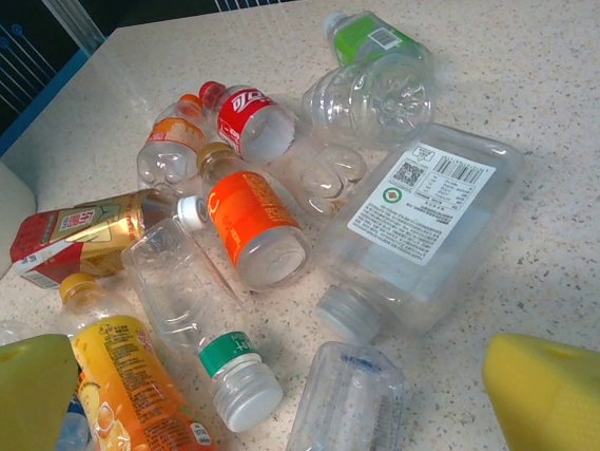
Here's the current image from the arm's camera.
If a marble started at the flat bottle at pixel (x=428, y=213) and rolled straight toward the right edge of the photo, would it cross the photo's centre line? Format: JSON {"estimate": "no"}
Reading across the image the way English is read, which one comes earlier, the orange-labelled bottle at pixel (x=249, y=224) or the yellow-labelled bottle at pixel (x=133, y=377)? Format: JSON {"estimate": "the yellow-labelled bottle"}
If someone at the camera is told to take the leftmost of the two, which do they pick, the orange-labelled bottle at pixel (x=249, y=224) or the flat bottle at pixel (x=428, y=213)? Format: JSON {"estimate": "the orange-labelled bottle"}
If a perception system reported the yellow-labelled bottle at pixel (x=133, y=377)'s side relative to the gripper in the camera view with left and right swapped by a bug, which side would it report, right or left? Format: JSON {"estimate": "right"}
